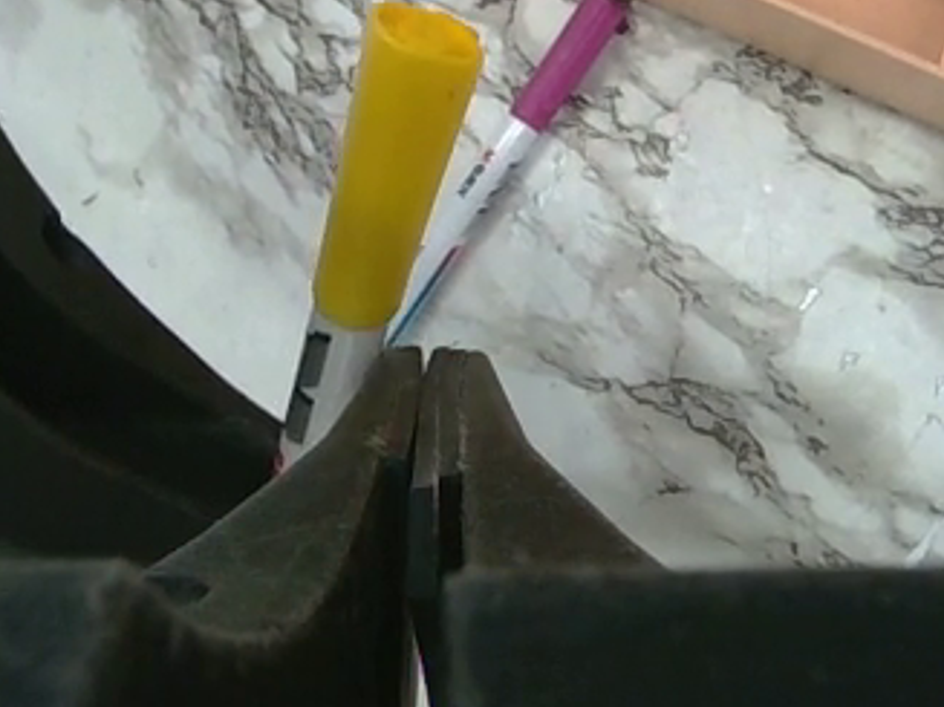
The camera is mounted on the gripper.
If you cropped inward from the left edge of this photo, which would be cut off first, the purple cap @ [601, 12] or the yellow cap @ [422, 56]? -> the yellow cap
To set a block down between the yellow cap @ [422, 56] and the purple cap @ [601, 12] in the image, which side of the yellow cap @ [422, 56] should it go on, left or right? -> right
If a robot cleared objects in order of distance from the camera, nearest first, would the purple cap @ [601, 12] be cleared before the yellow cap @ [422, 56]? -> no
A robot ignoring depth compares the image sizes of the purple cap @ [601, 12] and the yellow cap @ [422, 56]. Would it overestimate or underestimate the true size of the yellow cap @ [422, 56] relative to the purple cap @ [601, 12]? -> overestimate
